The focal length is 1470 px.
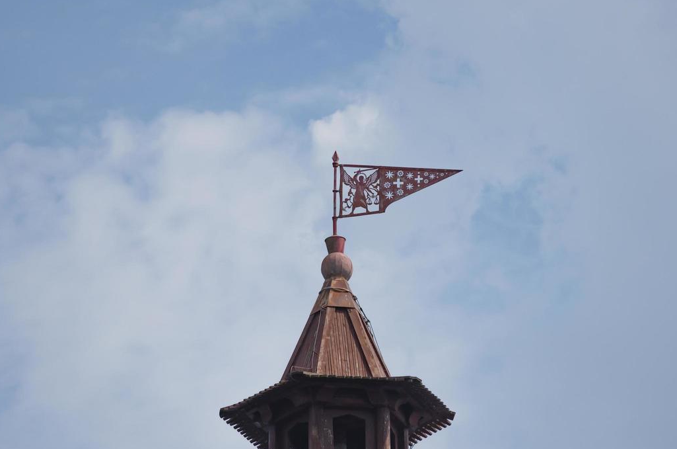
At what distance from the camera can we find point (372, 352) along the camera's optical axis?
1499 inches

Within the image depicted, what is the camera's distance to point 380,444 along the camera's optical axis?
1435 inches

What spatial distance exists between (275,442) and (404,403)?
11.4 ft

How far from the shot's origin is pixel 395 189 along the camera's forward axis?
41599 mm

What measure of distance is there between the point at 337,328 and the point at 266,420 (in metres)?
3.04

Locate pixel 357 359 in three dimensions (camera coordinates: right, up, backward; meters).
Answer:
(0.49, -3.46, -37.64)

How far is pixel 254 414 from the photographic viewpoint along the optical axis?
3819 cm

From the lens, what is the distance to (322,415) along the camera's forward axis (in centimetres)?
3673

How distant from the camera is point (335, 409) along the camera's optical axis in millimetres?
36975

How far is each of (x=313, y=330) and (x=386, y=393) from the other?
3.04 metres

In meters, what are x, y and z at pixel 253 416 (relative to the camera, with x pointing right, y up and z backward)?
(-2.22, -5.01, -38.29)

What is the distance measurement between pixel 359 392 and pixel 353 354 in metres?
1.15

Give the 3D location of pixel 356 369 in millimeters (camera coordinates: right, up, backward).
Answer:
(470, -3692, -37299)

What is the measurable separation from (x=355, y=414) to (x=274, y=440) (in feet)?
7.57

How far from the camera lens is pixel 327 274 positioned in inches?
1581

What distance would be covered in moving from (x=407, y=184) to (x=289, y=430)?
8269 mm

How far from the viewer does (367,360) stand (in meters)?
37.6

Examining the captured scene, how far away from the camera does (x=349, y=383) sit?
121 ft
